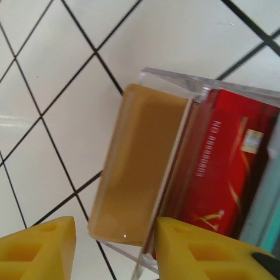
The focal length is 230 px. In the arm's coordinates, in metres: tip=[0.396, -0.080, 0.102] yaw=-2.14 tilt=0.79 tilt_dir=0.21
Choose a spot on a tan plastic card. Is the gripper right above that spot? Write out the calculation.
Tan plastic card: pixel (136, 159)
Spot straight below the gripper: (151, 212)
Offset right in the image ≈ -0.006 m
Offset up in the image ≈ 0.027 m
Image right, in the arm's axes = (cos(yaw), sin(yaw)) = (cos(-2.14), sin(-2.14)) = (-0.539, -0.842)
Image up, in the arm's axes = (-sin(yaw), cos(yaw)) = (0.842, -0.539)
Move = offset right · image right + offset up · image up = -0.006 · (-0.539, -0.842) + 0.027 · (0.842, -0.539) = (0.026, -0.010) m
Goal = tip + move = (0.396, -0.080) + (0.026, -0.010) = (0.422, -0.090) m
Distance to move = √(0.026² + (-0.010)²) = 0.028 m
Lined up (within 0.02 m)? 0.028 ≥ 0.02, so no
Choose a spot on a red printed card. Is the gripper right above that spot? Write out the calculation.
Red printed card: pixel (219, 171)
Spot straight below the gripper: (151, 212)
Offset right in the image ≈ 0.031 m
Offset up in the image ≈ 0.021 m
Image right, in the arm's axes = (cos(yaw), sin(yaw)) = (cos(-2.14), sin(-2.14)) = (-0.539, -0.842)
Image up, in the arm's axes = (-sin(yaw), cos(yaw)) = (0.842, -0.539)
Move = offset right · image right + offset up · image up = 0.031 · (-0.539, -0.842) + 0.021 · (0.842, -0.539) = (0.001, -0.037) m
Goal = tip + move = (0.396, -0.080) + (0.001, -0.037) = (0.397, -0.117) m
Distance to move = √(0.001² + (-0.037)²) = 0.037 m
Lined up (within 0.02 m)? 0.037 ≥ 0.02, so no
